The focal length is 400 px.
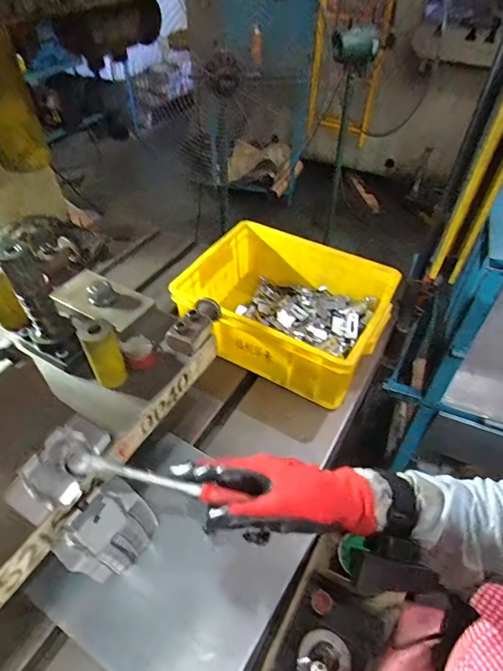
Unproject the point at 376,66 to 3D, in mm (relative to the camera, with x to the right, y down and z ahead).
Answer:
(738, -1583, 2383)

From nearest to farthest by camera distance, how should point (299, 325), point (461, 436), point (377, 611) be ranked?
point (377, 611)
point (299, 325)
point (461, 436)

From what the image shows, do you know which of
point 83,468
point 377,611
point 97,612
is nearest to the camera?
point 83,468

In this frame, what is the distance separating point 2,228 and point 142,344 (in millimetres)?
563

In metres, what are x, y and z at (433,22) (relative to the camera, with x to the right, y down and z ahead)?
(0.827, -1.423, 1.836)

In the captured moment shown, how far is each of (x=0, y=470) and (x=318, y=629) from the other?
1.564 ft

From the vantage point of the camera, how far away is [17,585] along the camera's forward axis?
42.5 cm

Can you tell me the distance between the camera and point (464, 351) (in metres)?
0.89

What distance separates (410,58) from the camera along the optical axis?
7.344 feet

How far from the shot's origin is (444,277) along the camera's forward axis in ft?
2.80

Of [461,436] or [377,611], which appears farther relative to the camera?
[461,436]

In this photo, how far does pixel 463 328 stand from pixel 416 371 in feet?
2.95

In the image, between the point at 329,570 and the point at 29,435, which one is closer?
the point at 29,435

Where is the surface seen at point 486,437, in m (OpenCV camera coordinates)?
(0.592, 0.256, 1.017)

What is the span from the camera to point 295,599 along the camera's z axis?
1.974 ft

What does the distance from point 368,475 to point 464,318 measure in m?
0.59

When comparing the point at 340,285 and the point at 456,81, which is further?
the point at 456,81

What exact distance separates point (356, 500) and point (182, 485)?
15.4 centimetres

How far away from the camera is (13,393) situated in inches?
17.92

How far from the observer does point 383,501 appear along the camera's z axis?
1.165 feet

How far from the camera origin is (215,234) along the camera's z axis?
2581mm

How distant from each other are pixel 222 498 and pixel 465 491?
224 mm

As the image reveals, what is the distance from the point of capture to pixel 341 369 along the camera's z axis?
1.960ft
